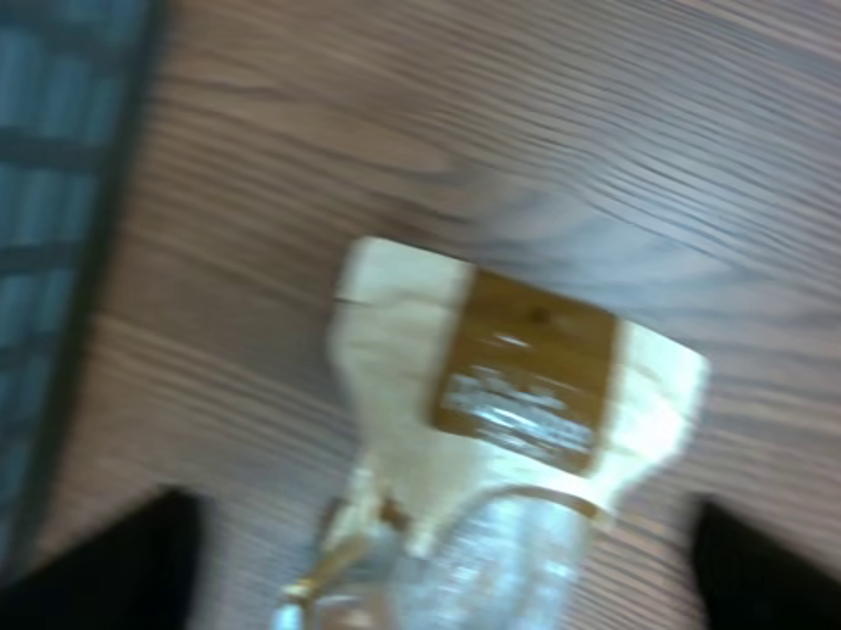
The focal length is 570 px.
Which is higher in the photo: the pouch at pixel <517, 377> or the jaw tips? the pouch at pixel <517, 377>
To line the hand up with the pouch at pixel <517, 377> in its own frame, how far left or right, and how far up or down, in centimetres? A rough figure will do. right 3cm, down 4cm
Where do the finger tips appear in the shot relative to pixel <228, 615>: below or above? above
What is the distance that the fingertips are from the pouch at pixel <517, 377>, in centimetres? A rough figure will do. approx 12cm
